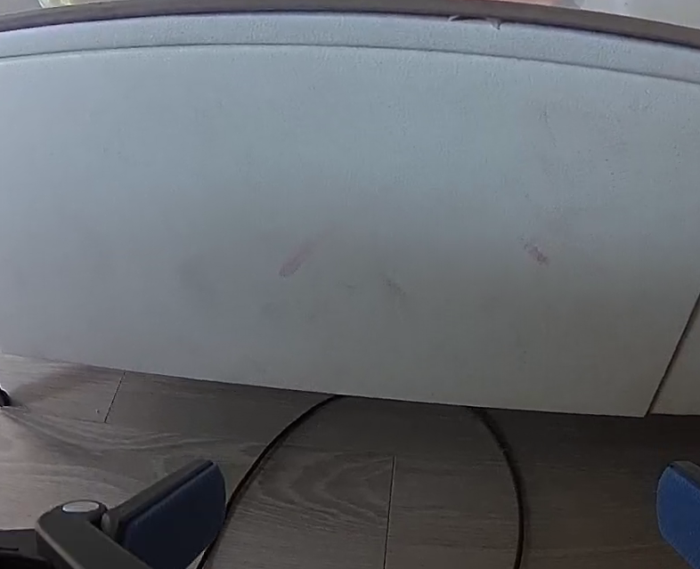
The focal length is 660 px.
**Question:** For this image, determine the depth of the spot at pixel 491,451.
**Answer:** approximately 0.535 m

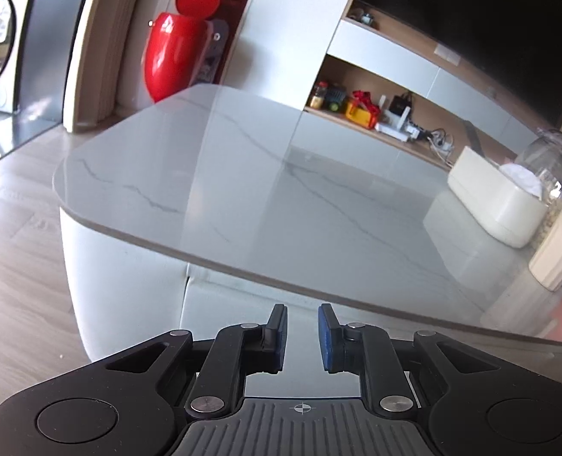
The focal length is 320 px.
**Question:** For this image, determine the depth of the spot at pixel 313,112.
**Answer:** approximately 1.523 m

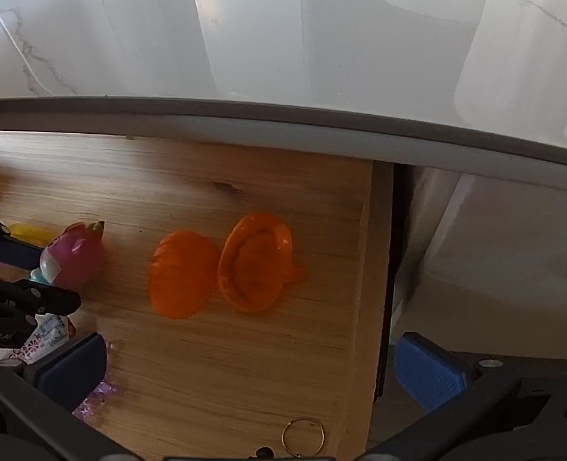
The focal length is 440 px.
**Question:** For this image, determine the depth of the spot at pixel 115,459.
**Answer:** approximately 0.056 m

